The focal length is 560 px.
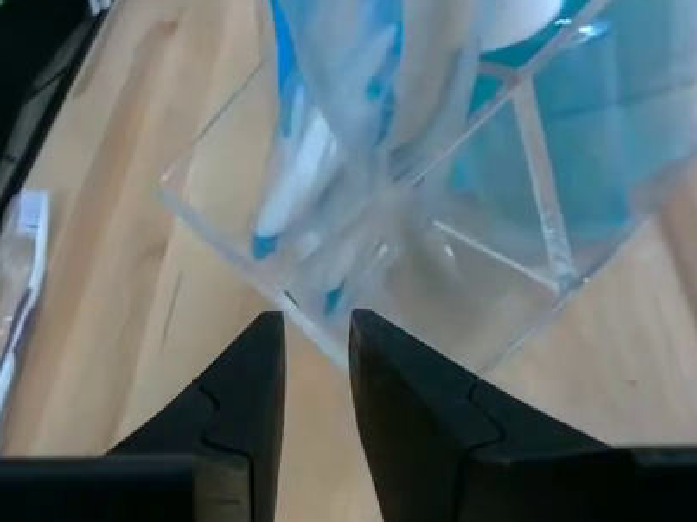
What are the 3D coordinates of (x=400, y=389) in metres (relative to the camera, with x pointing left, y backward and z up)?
(-0.007, -0.078, -0.017)

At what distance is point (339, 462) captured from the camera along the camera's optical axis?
15.9cm

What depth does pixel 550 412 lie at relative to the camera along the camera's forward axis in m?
0.15

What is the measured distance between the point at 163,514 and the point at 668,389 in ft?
0.45

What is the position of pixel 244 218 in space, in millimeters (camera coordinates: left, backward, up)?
(42, -223, 17)

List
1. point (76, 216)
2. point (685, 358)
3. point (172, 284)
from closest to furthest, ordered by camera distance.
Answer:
point (685, 358), point (172, 284), point (76, 216)

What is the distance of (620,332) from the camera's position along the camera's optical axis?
0.15 meters

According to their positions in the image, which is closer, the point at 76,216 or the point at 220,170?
the point at 220,170

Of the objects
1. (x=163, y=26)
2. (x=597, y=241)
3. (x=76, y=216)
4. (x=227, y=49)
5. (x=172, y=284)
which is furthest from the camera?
(x=163, y=26)

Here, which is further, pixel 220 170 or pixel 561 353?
pixel 220 170

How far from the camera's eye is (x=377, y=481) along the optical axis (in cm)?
9.2

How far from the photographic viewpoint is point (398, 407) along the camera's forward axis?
3.13 inches

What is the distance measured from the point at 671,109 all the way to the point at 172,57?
280 millimetres

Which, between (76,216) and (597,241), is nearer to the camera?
(597,241)

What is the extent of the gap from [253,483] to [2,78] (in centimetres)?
309.6

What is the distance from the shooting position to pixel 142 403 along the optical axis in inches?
7.79

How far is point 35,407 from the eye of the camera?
0.714ft

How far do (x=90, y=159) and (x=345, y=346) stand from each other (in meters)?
0.22

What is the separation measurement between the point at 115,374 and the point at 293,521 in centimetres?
9.8

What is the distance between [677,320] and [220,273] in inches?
5.84

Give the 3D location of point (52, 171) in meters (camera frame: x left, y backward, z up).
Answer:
(0.184, -0.327, 0.055)

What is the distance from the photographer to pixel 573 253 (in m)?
0.17

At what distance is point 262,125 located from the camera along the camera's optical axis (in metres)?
0.26
